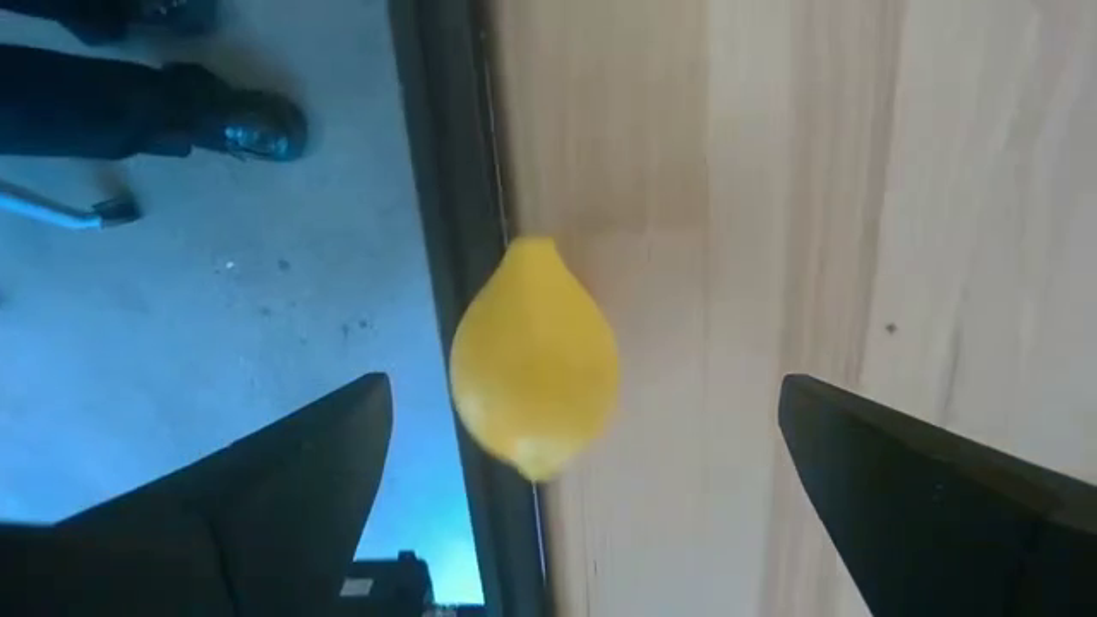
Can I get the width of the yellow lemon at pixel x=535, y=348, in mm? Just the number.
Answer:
44
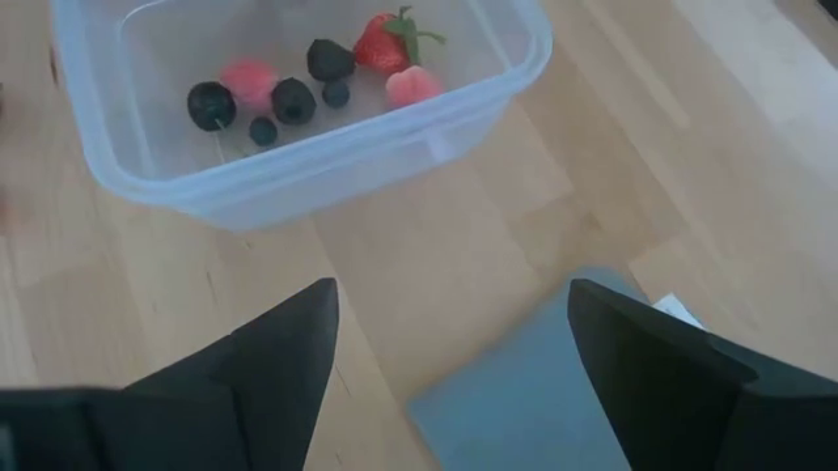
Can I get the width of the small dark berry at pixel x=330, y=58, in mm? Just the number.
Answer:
26
